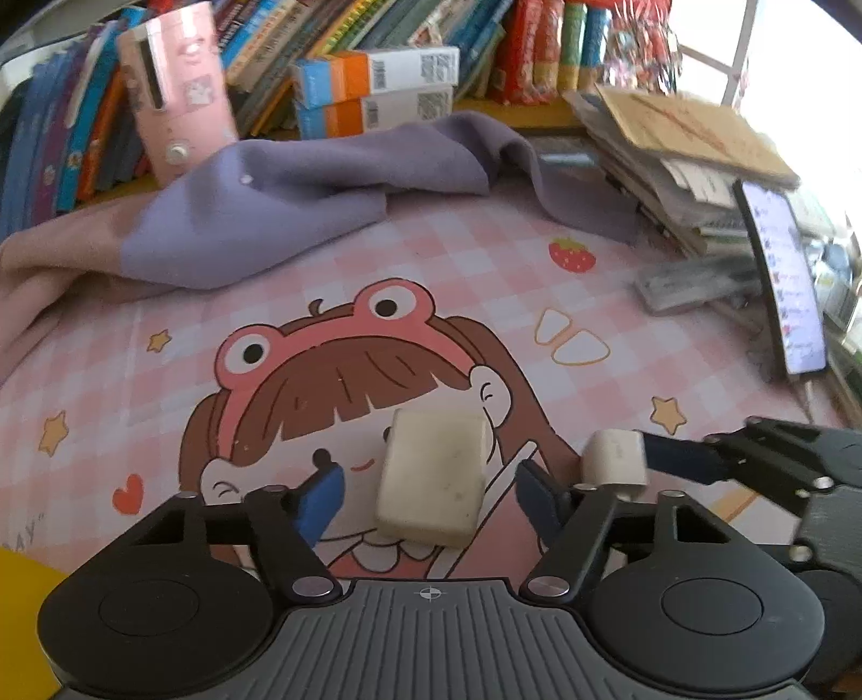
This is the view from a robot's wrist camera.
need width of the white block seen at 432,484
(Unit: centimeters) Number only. 4.1
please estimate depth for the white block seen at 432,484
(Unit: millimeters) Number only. 154
